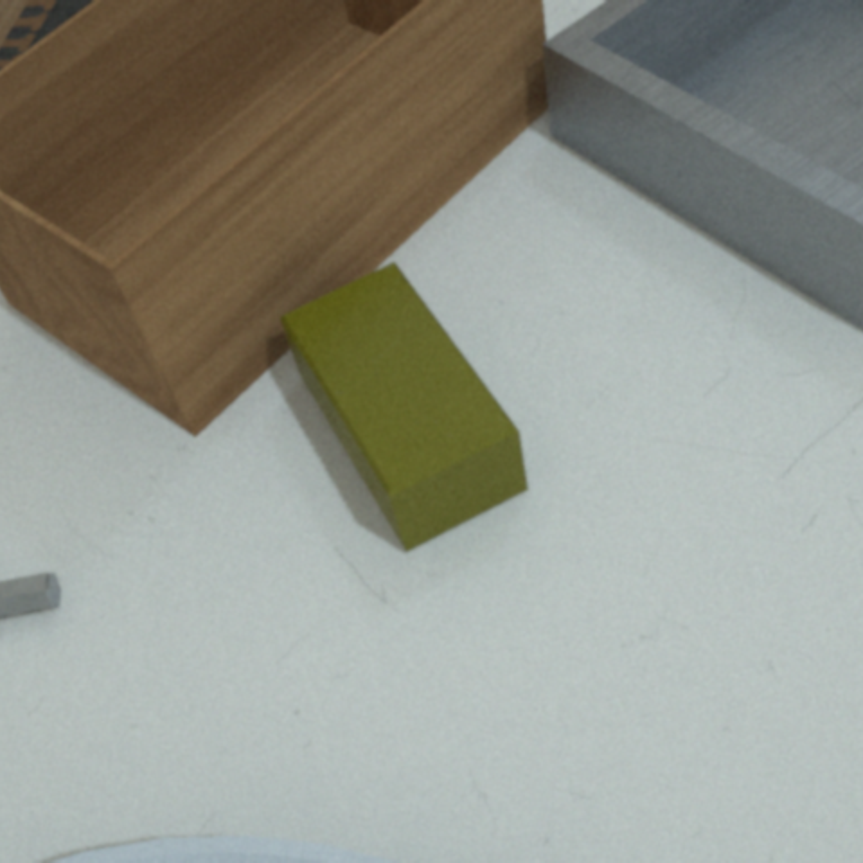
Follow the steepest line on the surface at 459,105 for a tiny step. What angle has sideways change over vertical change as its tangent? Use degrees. roughly 0°
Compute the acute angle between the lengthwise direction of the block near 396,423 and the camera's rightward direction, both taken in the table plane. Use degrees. roughly 63°
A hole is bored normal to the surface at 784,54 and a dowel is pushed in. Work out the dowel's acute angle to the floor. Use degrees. roughly 90°
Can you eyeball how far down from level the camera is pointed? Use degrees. roughly 53°
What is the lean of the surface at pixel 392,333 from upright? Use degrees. roughly 90°
